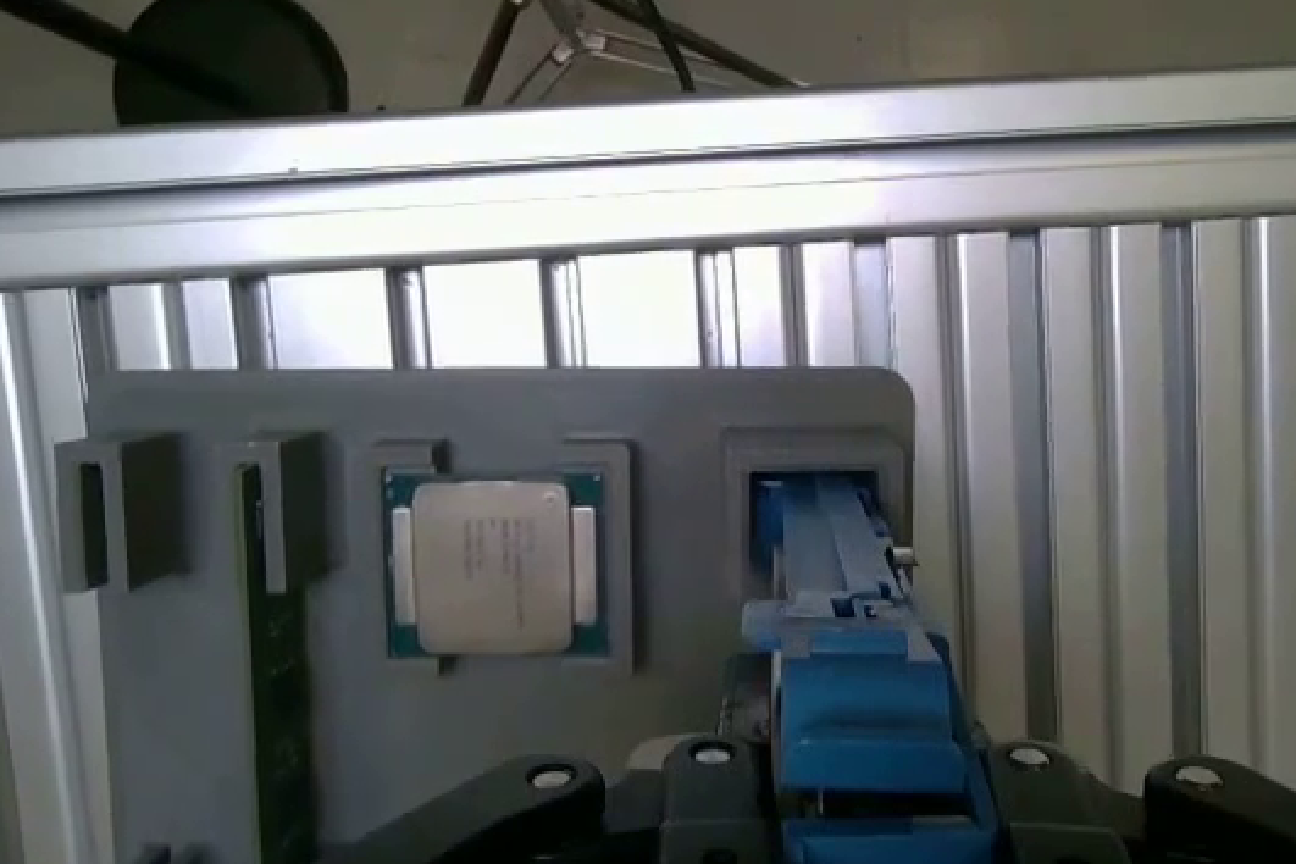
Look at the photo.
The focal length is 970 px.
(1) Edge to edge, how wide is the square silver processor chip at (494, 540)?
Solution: My estimate is 3.8 centimetres.
